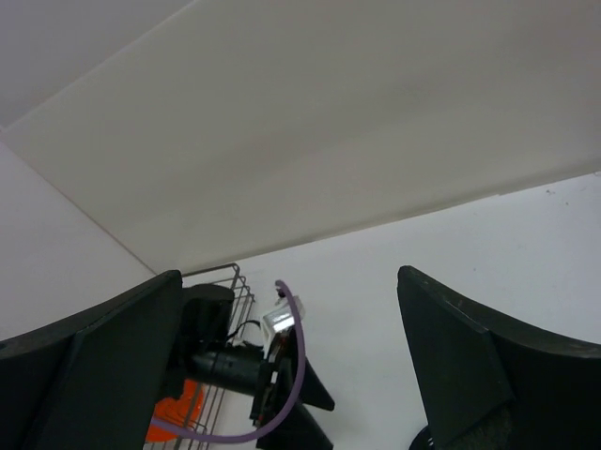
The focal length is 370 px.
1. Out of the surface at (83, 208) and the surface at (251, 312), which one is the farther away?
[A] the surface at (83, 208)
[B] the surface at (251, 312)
[A]
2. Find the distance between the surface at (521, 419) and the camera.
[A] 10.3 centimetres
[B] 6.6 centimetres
[B]
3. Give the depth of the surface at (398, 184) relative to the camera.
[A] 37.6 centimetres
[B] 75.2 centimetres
[B]
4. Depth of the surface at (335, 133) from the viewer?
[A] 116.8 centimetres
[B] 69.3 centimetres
[B]
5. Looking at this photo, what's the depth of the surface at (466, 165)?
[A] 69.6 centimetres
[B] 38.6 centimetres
[A]
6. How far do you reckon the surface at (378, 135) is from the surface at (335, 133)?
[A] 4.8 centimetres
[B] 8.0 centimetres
[B]
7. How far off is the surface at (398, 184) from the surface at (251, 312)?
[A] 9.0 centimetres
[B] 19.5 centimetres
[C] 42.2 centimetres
[C]
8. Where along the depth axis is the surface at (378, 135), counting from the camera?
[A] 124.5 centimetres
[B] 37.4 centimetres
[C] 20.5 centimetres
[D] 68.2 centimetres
[D]
